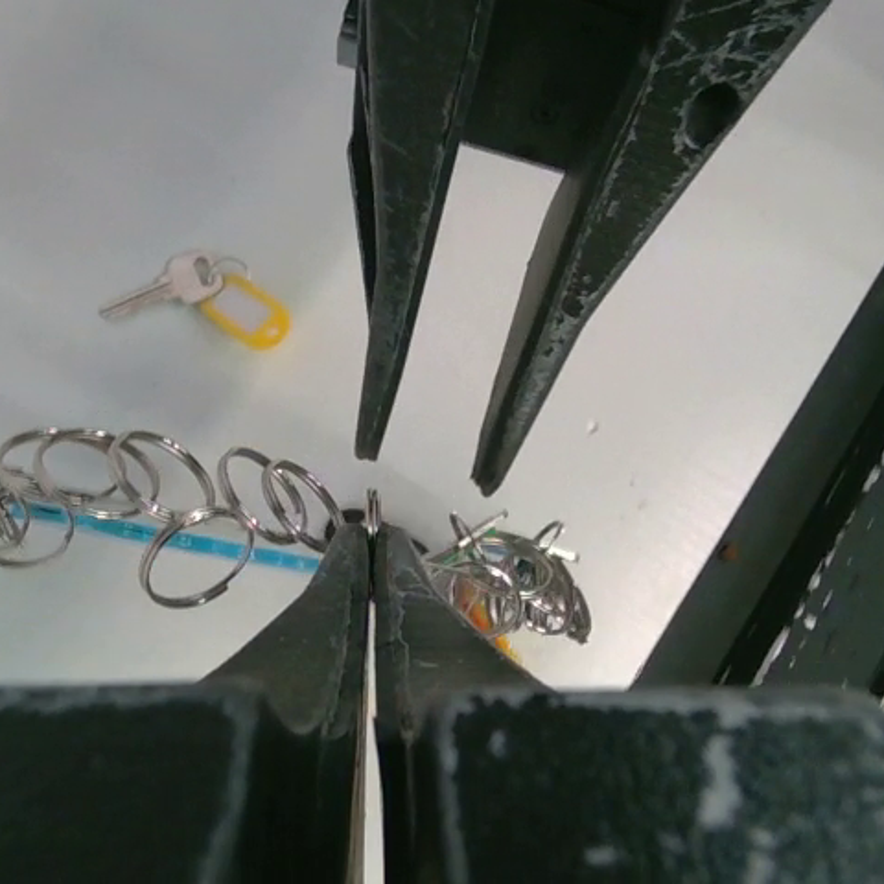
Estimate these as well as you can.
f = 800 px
Which way to the yellow tag at 244,308 from the tool tip, left or right? Use a full sentence.
=> To center on the yellow tag at 244,308, the arm must translate left.
What's the depth to the yellow tag at 244,308? Use a full sentence.
=> Along the camera's viewing axis, the yellow tag at 244,308 is 34.1cm out.
